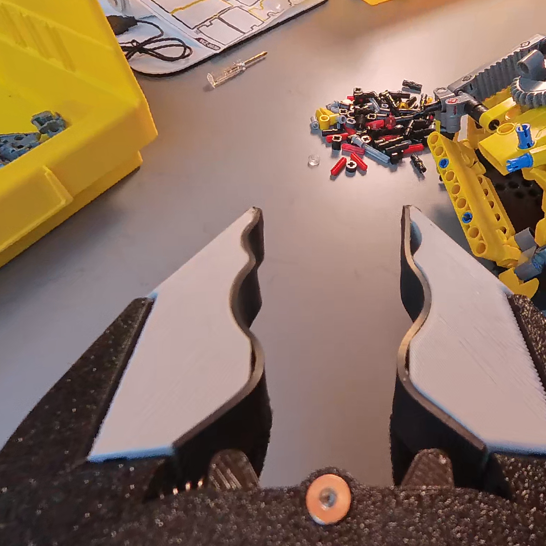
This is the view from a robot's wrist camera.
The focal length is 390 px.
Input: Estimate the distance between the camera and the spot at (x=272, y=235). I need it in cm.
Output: 23.2 centimeters.
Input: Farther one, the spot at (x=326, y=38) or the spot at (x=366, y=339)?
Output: The spot at (x=326, y=38).
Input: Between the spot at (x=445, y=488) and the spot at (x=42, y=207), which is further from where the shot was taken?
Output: The spot at (x=42, y=207).
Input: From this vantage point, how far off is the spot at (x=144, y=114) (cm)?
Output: 23.4 centimeters.
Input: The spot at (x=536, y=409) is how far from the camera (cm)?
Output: 6.2 centimeters.
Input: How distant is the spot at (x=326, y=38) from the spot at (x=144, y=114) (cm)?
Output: 20.8 centimeters.
